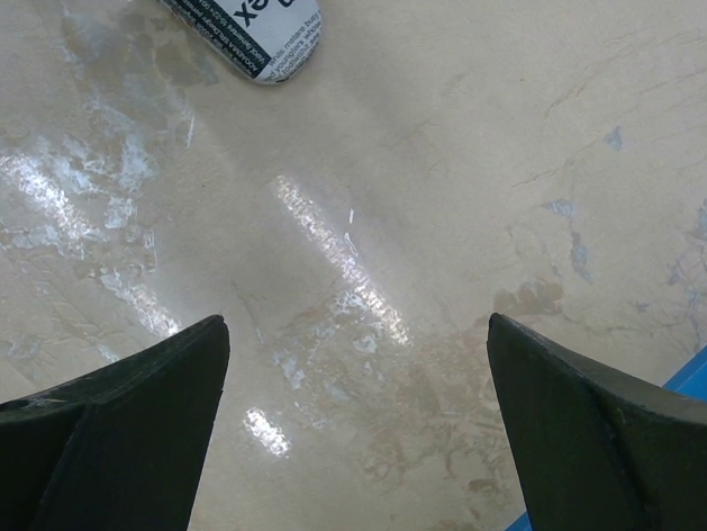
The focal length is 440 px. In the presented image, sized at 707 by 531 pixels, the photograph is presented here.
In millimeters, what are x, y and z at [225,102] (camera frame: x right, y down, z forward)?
(-81, -102, 280)

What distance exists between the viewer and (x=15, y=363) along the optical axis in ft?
0.867

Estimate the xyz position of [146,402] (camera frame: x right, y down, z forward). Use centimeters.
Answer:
(-4.3, 2.9, 9.2)

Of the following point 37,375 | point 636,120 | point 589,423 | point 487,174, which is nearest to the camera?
point 589,423

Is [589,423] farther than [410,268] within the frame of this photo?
No

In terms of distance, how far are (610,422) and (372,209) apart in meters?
0.237

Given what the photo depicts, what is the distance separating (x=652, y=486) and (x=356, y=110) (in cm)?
27.2

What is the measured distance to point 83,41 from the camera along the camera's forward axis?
26.3 cm

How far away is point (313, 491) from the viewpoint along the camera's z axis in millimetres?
302

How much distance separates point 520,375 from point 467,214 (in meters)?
0.210

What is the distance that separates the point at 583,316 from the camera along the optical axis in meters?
0.336

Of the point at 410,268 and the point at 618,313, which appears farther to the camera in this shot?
the point at 618,313

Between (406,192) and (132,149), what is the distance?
176mm

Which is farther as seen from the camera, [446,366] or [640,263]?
[640,263]

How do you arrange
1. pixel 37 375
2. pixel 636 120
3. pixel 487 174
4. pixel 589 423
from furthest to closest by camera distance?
pixel 636 120 → pixel 487 174 → pixel 37 375 → pixel 589 423

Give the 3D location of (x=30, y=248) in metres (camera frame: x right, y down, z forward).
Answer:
(-0.191, -0.010, 0.263)

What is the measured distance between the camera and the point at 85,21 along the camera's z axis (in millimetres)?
263

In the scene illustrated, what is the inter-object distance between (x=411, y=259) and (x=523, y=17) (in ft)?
0.632

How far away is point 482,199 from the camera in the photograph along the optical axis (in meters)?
0.316

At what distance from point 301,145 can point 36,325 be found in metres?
0.195

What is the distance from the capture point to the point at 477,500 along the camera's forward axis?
326mm

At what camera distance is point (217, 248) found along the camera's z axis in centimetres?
28.3

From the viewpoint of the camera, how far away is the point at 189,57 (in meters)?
0.275
